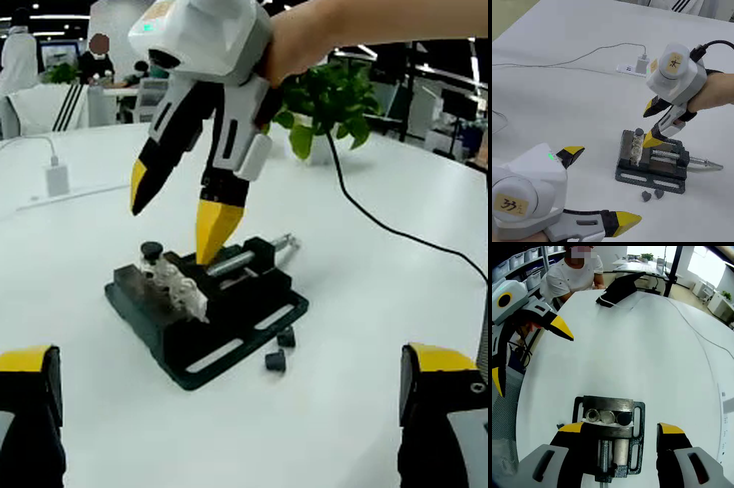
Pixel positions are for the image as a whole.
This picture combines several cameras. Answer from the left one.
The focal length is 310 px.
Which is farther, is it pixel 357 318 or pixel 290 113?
pixel 290 113

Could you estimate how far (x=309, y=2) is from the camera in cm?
17.1

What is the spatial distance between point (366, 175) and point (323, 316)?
0.622 m

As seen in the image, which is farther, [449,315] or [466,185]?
[466,185]

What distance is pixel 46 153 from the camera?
0.652 metres

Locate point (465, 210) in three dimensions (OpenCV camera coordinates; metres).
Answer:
(0.594, -0.074, 0.667)

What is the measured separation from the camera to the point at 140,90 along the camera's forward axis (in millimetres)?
2642

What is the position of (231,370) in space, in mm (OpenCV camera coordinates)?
(-9, 96, 220)

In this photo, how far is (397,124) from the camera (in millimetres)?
1748

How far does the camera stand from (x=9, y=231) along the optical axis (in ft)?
1.086

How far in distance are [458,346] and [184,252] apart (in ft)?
1.075

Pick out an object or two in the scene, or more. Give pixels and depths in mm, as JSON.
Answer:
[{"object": "vise", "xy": [207, 307], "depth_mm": 224}]

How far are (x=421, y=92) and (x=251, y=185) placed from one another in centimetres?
595.1

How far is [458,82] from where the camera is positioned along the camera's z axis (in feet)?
13.936

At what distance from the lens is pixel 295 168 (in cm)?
74.0

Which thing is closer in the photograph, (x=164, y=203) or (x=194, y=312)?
(x=194, y=312)

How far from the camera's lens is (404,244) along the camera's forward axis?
1.472 ft

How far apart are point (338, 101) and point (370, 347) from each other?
620 millimetres
